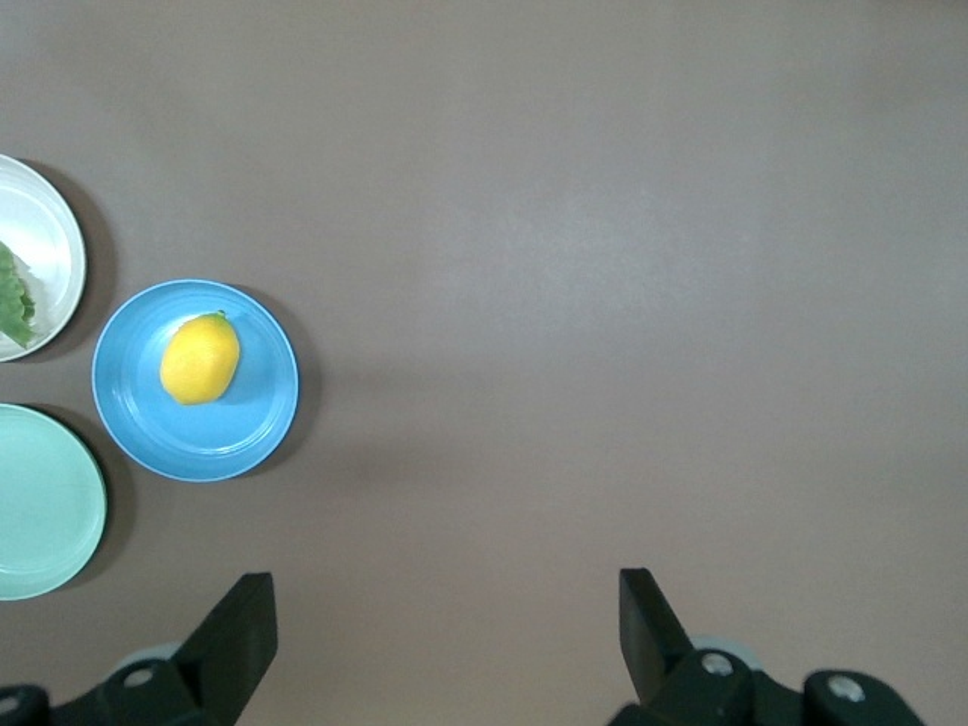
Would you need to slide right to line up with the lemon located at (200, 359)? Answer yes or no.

no

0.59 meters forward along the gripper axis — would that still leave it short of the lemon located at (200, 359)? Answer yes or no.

no

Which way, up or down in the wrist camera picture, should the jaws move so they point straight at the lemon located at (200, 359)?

up

